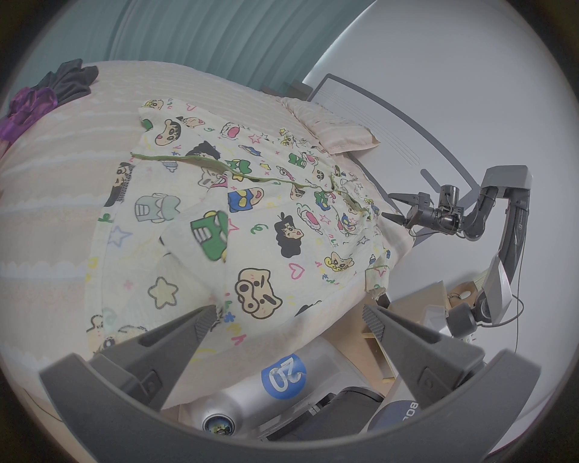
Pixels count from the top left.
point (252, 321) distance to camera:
0.125 m
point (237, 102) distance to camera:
0.470 m
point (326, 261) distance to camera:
0.220 m
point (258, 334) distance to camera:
0.123 m
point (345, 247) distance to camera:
0.265 m
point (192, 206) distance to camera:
0.145 m
